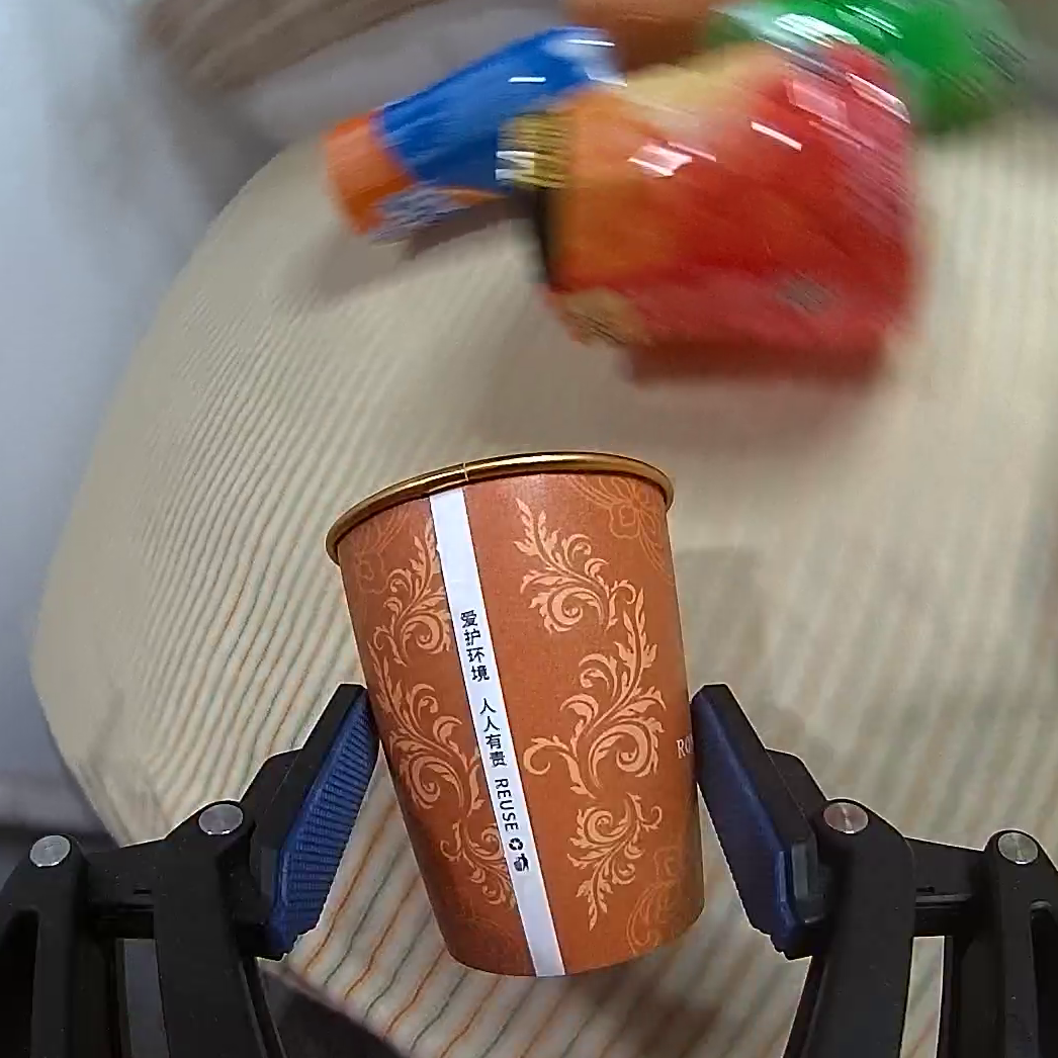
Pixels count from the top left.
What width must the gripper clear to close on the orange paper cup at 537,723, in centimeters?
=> 5.0 cm.
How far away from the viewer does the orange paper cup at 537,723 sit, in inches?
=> 3.3 in.
